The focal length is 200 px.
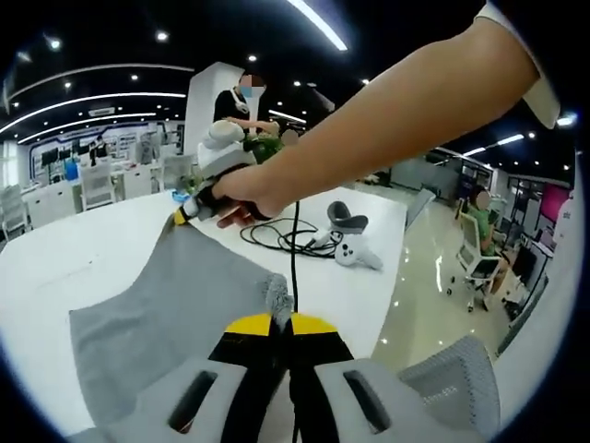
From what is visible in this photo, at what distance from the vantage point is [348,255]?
0.49 meters

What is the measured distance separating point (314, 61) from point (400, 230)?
12.088ft

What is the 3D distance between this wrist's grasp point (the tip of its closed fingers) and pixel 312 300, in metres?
0.26

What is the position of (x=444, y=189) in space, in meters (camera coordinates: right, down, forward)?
(5.227, -1.165, 4.961)

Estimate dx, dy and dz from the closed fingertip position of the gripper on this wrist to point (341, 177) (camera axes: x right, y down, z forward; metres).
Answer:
(0.052, -0.095, 0.053)

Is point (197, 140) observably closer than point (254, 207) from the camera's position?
No

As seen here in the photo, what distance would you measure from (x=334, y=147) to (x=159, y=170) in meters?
2.84

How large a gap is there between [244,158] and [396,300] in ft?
6.37

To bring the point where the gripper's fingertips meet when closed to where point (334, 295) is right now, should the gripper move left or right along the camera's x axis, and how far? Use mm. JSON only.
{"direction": "right", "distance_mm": 95}

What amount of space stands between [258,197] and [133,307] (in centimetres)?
29.0

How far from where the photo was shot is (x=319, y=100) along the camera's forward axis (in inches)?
62.78

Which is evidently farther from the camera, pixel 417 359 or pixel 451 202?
pixel 451 202

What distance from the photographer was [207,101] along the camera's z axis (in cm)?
280.9

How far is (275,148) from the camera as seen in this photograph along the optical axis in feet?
2.12

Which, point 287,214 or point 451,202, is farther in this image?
point 451,202

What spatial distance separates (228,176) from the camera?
0.25m

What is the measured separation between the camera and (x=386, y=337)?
4.021 ft

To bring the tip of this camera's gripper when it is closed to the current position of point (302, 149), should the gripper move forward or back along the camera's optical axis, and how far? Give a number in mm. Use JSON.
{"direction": "forward", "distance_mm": 53}

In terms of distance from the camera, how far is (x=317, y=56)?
257.7cm

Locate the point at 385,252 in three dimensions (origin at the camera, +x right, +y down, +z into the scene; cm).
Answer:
(31.3, 9.1, 57.7)

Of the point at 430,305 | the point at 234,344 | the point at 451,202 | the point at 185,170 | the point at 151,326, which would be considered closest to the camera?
the point at 234,344

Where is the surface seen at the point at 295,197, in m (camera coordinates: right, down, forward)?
(0.007, -0.030, 0.215)

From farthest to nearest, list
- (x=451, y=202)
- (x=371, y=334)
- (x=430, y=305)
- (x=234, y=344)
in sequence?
(x=451, y=202) → (x=430, y=305) → (x=371, y=334) → (x=234, y=344)

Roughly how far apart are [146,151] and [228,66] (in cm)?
212.5

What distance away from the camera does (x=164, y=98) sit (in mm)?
3772

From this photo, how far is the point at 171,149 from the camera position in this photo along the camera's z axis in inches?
110.54

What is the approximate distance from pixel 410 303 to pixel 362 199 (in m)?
1.20
